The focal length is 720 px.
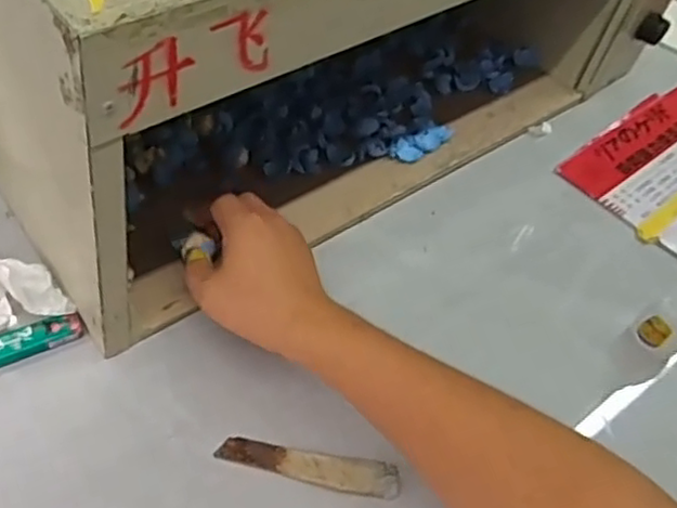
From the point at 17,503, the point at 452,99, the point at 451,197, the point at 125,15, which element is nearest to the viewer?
the point at 125,15

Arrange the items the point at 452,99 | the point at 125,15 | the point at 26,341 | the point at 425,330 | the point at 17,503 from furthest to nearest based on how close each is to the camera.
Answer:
the point at 452,99 → the point at 425,330 → the point at 26,341 → the point at 17,503 → the point at 125,15

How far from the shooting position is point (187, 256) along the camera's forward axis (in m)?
0.539

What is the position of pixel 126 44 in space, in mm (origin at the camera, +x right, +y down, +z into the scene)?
(-103, -101, 328)

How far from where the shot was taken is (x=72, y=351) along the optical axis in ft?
1.679

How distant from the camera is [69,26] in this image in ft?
1.017

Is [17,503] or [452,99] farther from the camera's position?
[452,99]

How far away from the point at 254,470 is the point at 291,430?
4.2cm

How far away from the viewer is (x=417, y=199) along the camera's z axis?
26.26 inches

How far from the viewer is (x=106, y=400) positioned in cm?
49.5

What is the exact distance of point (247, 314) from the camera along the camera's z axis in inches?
19.17

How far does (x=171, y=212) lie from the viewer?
1.943ft

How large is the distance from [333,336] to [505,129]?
0.363m

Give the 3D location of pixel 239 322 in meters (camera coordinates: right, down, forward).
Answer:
(-0.069, 0.045, 0.488)

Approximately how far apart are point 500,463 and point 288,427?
150 mm

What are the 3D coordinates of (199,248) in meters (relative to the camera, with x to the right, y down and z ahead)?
(-0.107, -0.004, 0.541)

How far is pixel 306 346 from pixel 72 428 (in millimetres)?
170

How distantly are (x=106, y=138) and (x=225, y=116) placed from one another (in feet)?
1.005

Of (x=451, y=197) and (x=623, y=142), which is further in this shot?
(x=623, y=142)

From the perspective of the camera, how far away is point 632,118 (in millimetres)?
784

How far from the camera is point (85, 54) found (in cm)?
31.5

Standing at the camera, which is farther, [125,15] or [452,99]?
[452,99]

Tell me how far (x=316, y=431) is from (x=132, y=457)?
126mm
